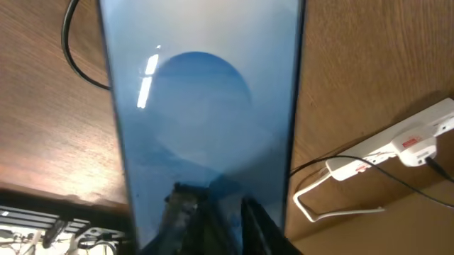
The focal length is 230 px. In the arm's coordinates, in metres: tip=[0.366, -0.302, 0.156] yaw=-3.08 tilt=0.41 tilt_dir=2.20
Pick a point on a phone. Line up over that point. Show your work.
Phone: pixel (203, 54)
Where the gripper would land: (225, 209)
Offset right in the picture ≈ -0.001 m
Offset up in the picture ≈ 0.053 m
Picture right, in the arm's axes = (cos(yaw), sin(yaw)) = (cos(-3.08), sin(-3.08)) = (-0.998, -0.062)
Picture up, in the arm's axes = (-sin(yaw), cos(yaw)) = (0.062, -0.998)
Move = offset right × picture right + offset up × picture up = -0.001 × (-0.998, -0.062) + 0.053 × (0.062, -0.998) = (0.004, -0.053) m
Goal = tip + move = (0.366, -0.302) + (0.004, -0.053) = (0.370, -0.355) m
Distance to move = √(0.004² + (-0.053)²) = 0.053 m
Already lined up (within 0.02 m)? 0.053 ≥ 0.02, so no
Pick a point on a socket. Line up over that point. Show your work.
Socket: pixel (376, 149)
Where the gripper would land: (225, 209)
Offset right in the picture ≈ 0.280 m
Offset up in the picture ≈ -0.198 m (as if seen from straight overhead; perspective puts the point's pixel above the landing spot)
Picture right, in the arm's axes = (cos(yaw), sin(yaw)) = (cos(-3.08), sin(-3.08)) = (-0.998, -0.062)
Picture up, in the arm's axes = (-sin(yaw), cos(yaw)) = (0.062, -0.998)
Move = offset right × picture right + offset up × picture up = 0.280 × (-0.998, -0.062) + (-0.198) × (0.062, -0.998) = (-0.292, 0.180) m
Goal = tip + move = (0.366, -0.302) + (-0.292, 0.180) = (0.074, -0.122) m
Distance to move = √((-0.292)² + 0.180²) = 0.343 m
Already lined up (within 0.02 m)? 0.343 ≥ 0.02, so no
